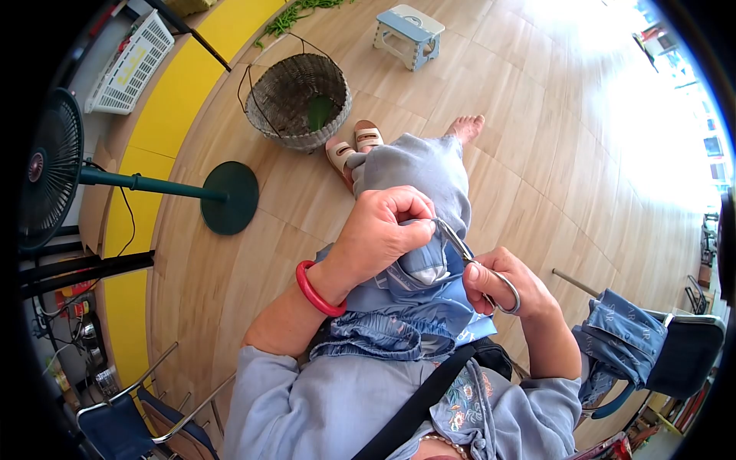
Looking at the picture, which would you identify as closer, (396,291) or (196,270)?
(396,291)

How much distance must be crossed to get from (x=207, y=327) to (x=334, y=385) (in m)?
1.08

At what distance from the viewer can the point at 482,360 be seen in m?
0.32

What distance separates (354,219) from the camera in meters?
0.21

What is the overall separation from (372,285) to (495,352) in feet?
0.85

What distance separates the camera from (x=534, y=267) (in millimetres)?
875

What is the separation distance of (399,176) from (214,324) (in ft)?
3.67

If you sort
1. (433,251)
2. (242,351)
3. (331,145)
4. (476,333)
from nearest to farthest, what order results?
(433,251)
(242,351)
(476,333)
(331,145)

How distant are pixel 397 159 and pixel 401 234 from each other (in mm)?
125

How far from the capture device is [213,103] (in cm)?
78.6

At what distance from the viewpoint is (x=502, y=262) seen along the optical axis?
21.1cm

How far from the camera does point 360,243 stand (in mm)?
199

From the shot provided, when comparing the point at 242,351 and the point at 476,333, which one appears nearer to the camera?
the point at 242,351

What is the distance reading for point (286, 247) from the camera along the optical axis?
0.86 metres

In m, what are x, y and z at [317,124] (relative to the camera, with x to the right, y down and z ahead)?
(-0.236, -0.468, 0.797)

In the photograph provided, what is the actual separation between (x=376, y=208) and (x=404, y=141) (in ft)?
0.70

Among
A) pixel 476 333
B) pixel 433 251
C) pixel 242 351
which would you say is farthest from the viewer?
pixel 476 333

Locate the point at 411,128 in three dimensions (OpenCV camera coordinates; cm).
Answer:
(12.5, -44.7, 81.5)

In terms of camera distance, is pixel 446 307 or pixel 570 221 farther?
pixel 570 221

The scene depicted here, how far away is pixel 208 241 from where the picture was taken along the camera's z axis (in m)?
0.84

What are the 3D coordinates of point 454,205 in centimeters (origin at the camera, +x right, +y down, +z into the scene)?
(9.1, -4.9, 27.1)

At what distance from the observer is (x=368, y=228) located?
0.20 meters

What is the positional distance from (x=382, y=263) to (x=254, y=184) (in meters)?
0.81
